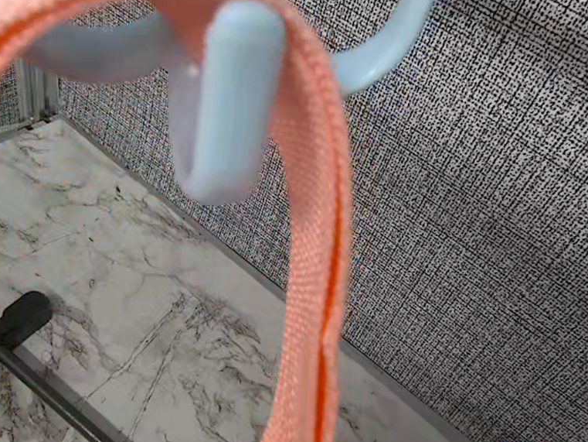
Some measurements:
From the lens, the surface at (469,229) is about 50.6 cm away.
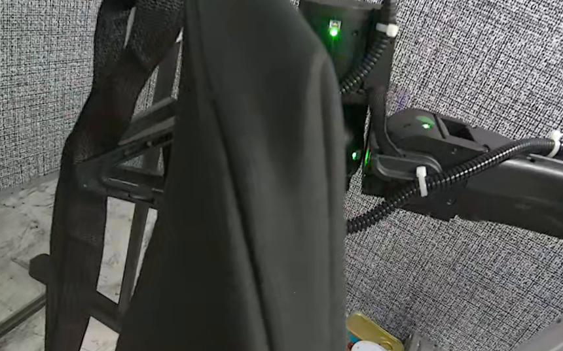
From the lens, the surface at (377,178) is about 32.4 cm away.
